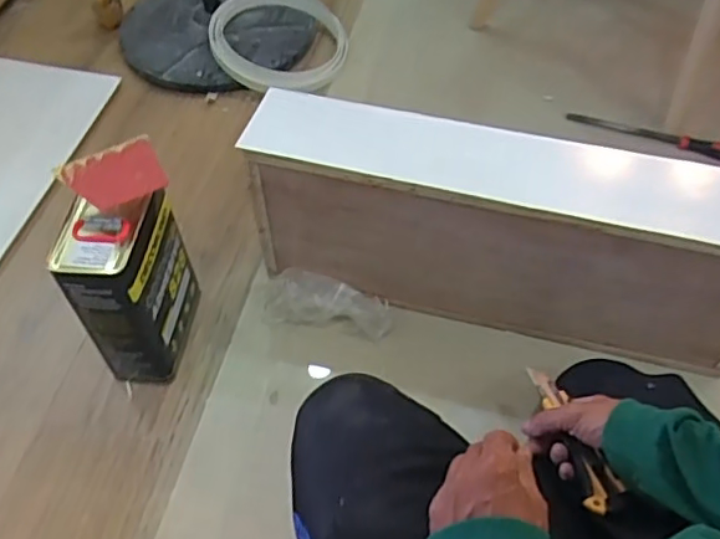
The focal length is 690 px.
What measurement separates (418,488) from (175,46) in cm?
100.8

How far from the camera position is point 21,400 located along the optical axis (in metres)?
0.92

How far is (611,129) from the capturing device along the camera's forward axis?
1.16 metres

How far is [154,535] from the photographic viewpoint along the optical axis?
2.683 feet

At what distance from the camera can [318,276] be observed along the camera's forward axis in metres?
0.98

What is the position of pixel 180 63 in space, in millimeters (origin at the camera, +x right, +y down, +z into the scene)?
(-317, -365, 1238)

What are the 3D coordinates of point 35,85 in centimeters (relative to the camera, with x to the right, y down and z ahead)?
(-56.1, -31.9, 121.7)

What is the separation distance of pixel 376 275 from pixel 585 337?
0.29m

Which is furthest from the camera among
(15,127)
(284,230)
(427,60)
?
(427,60)

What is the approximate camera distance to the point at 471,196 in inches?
30.60

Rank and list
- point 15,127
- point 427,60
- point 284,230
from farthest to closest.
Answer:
point 427,60 > point 15,127 > point 284,230

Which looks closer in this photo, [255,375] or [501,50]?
[255,375]

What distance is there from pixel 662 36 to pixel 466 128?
73.3cm

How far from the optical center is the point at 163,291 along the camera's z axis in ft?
2.81

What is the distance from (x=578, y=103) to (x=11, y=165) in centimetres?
106.7

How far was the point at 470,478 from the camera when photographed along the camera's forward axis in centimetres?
49.6

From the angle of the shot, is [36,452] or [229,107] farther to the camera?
[229,107]

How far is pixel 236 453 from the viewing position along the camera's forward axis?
83.9cm

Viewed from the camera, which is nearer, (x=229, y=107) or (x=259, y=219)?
(x=259, y=219)

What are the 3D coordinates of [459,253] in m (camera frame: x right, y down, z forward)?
(0.126, -0.020, 0.870)

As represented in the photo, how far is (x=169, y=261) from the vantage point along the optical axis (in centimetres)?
87.4

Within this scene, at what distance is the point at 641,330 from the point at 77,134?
996 mm

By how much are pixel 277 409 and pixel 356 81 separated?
675 millimetres
